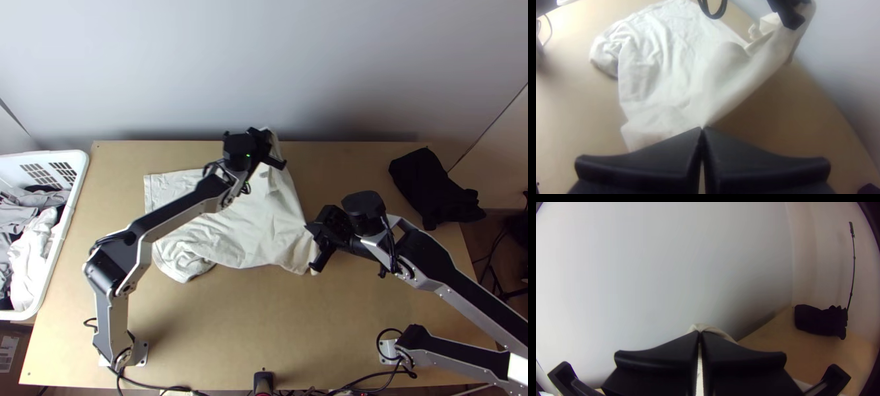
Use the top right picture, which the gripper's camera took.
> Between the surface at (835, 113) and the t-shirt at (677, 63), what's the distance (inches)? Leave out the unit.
17
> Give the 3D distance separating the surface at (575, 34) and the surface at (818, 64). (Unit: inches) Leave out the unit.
30
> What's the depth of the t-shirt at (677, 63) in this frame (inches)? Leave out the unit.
16
